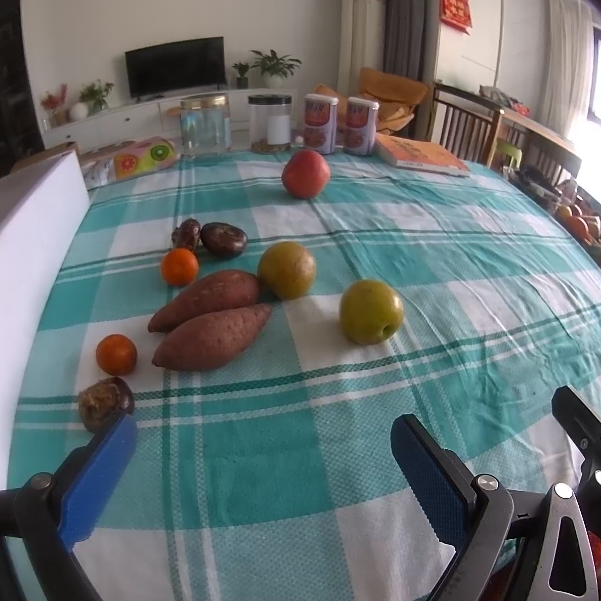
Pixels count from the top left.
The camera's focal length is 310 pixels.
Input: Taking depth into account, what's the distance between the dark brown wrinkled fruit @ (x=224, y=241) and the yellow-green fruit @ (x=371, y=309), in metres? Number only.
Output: 0.157
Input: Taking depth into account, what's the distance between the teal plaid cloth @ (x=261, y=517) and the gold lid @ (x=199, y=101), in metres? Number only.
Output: 0.585
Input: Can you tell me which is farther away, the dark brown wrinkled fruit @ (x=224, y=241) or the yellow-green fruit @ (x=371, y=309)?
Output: dark brown wrinkled fruit
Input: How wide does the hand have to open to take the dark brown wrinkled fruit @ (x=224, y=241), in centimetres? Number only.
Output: 4.7
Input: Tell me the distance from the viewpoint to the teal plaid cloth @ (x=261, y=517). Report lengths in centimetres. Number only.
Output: 15.7
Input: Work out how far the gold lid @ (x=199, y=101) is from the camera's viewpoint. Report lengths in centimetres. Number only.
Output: 43.6
